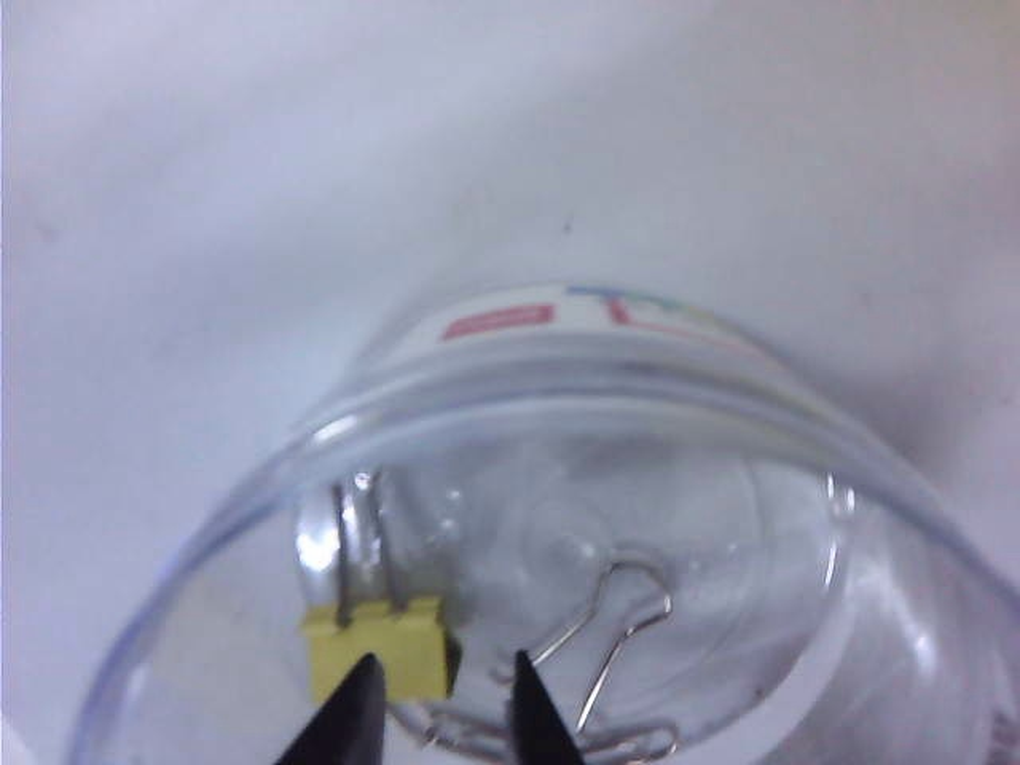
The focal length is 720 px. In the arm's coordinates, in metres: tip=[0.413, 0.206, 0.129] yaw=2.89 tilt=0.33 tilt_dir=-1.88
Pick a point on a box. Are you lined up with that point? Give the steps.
Box: at (558, 384)
Going straight down, the gripper lands at: (468, 546)
Gap right in the picture: about 0.015 m
Gap up in the picture: about 0.031 m
Picture right, in the arm's axes = (cos(yaw), sin(yaw)) = (cos(2.89), sin(2.89)) = (-0.969, 0.249)
Picture up, in the arm's axes = (-sin(yaw), cos(yaw)) = (-0.249, -0.969)
Move = gap right * picture right + gap up * picture up = 0.015 * (-0.969, 0.249) + 0.031 * (-0.249, -0.969) = (-0.022, -0.026) m
New position = tip + move = (0.413, 0.206) + (-0.022, -0.026) = (0.391, 0.180) m
Length of the move = sqrt((-0.022)^2 + (-0.026)^2) = 0.034 m
Lined up (within 0.02 m)? 0.034 >= 0.02, so no
